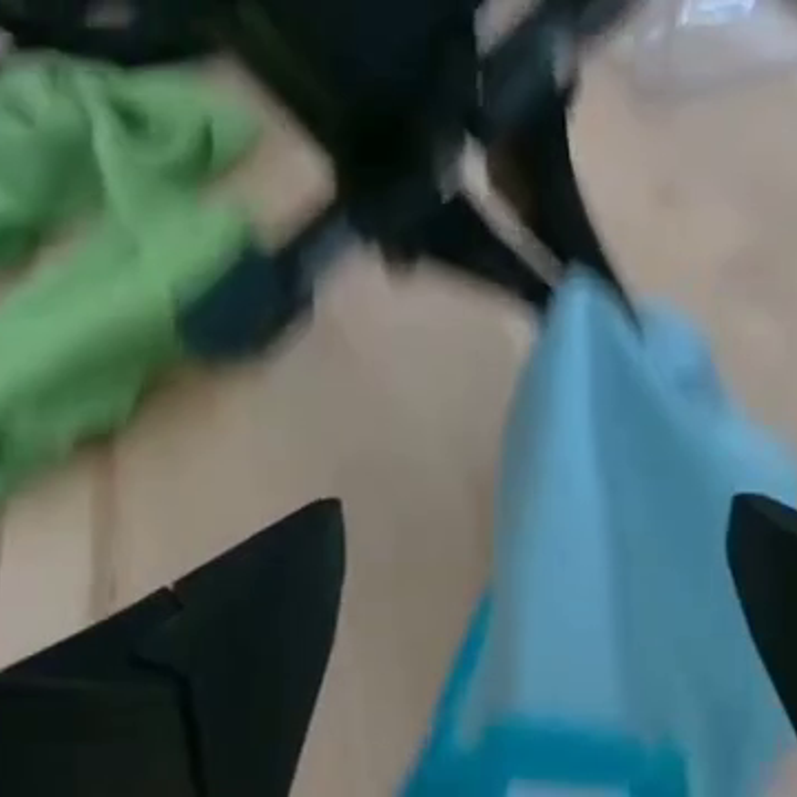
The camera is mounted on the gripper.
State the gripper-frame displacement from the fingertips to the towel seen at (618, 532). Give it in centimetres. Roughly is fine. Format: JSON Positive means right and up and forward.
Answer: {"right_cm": 3, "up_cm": -4, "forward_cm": 7}
